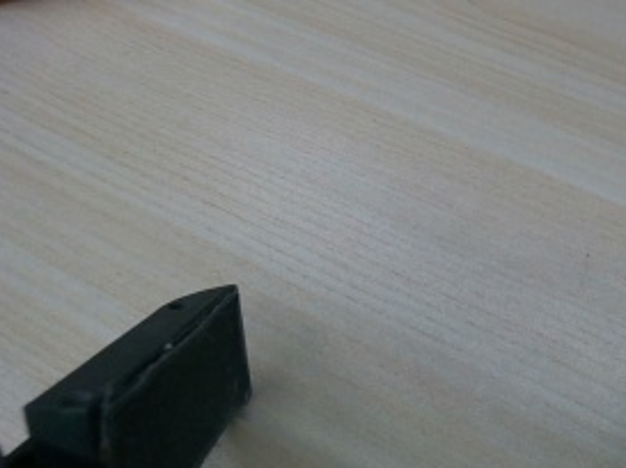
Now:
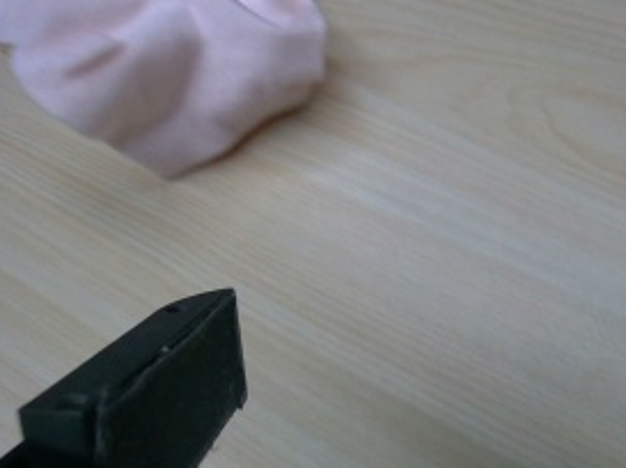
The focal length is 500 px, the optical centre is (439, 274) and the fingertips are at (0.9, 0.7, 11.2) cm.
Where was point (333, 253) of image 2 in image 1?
[165, 94]
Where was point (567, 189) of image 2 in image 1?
[454, 33]
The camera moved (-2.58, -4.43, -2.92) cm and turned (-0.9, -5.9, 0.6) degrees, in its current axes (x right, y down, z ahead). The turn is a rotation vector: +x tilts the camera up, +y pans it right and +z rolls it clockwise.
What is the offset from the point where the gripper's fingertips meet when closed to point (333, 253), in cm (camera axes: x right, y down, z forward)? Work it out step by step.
In image 1: (165, 94)
Lens distortion: small
With the camera's turn undone = (165, 94) rotated by (0.9, 5.9, -0.6) degrees = (226, 97)
Shift in y = 97 - 253 = -156 px
Pixels from centre = 97 - 274 = -177 px
Depth = (focal length · move down - pixels from centre · move ahead) / shift = (500 · (-4.43) - (-177) · (-2.92)) / (-156) = (-2215 - 516.84) / (-156) = -2731.84 / (-156) = 17.5 cm
Right of the camera = (x - centre x) · depth / focal length = (333 - 439) · 17.5 / 500 = -3.7 cm
Down from the camera = (y - centre y) · depth / focal length = (253 - 274) · 17.5 / 500 = -0.7 cm
From the fingertips = (right, down, depth) - fingertips = (-3.7, -0.7, 17.5) - (0.9, 0.7, 11.2) = (-4.6, -1.4, 6.3) cm
Between the fingers? no
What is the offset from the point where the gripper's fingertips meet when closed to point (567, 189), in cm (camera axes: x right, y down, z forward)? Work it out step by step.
In image 1: (454, 33)
Lens distortion: small
With the camera's turn undone = (454, 33) rotated by (0.9, 5.9, -0.6) degrees = (504, 21)
Shift in y = 21 - 189 = -168 px
Pixels from centre = 21 - 274 = -253 px
Depth = (focal length · move down - pixels from centre · move ahead) / shift = (500 · (-4.43) - (-253) · (-2.92)) / (-168) = (-2215 - 738.76) / (-168) = -2953.76 / (-168) = 17.6 cm
Right of the camera = (x - centre x) · depth / focal length = (567 - 439) · 17.6 / 500 = 4.5 cm
Down from the camera = (y - centre y) · depth / focal length = (189 - 274) · 17.6 / 500 = -3.0 cm
From the fingertips = (right, down, depth) - fingertips = (4.5, -3.0, 17.6) - (0.9, 0.7, 11.2) = (3.6, -3.7, 6.4) cm
Between the fingers? no
